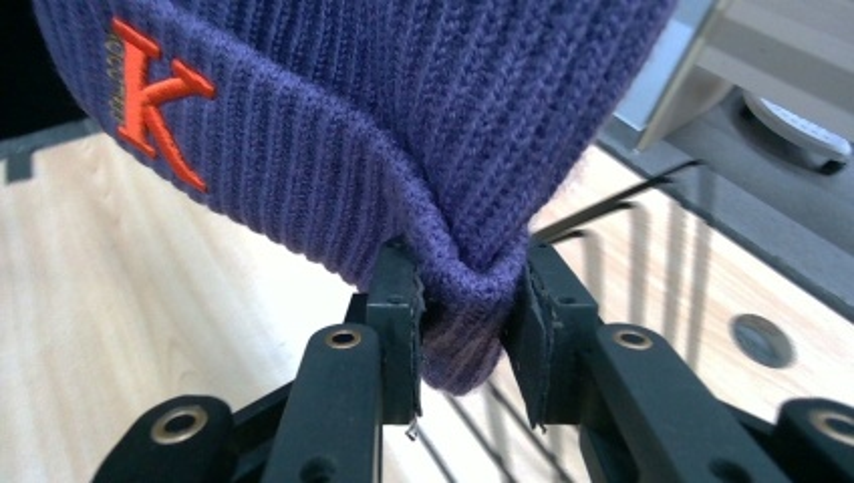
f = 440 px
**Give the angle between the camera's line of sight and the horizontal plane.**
Approximately 51°.

